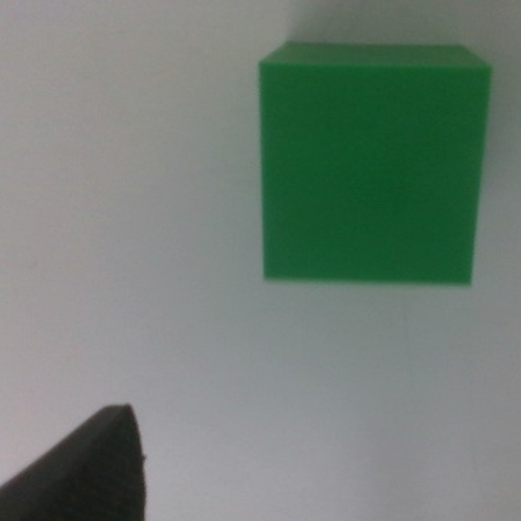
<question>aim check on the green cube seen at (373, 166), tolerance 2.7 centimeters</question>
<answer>no</answer>
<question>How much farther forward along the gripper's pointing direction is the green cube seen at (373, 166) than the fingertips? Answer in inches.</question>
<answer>I'd say 1.9 inches.</answer>
